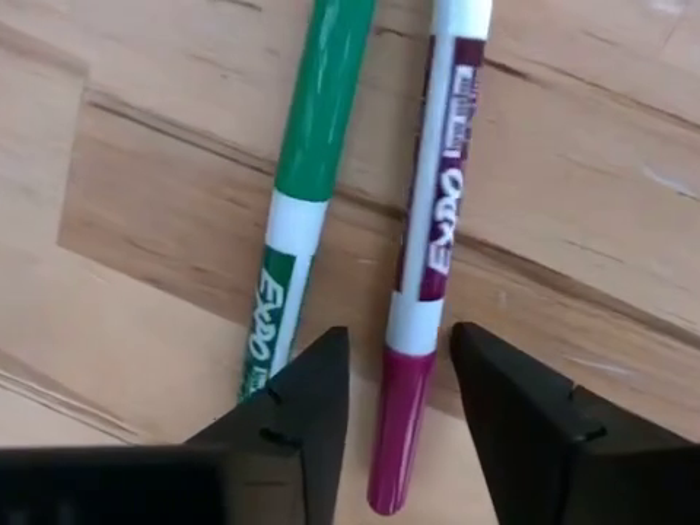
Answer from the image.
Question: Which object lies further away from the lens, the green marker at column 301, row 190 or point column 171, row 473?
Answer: Probably the green marker at column 301, row 190.

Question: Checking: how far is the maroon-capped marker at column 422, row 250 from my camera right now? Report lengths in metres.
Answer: I'd estimate 0.093 m.

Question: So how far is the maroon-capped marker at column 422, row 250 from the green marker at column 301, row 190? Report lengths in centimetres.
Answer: About 2.6 cm.

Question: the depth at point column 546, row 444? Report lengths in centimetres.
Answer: Around 6.4 cm.

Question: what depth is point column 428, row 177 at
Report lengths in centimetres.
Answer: Approximately 8.9 cm.

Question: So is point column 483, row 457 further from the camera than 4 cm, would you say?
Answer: Yes.

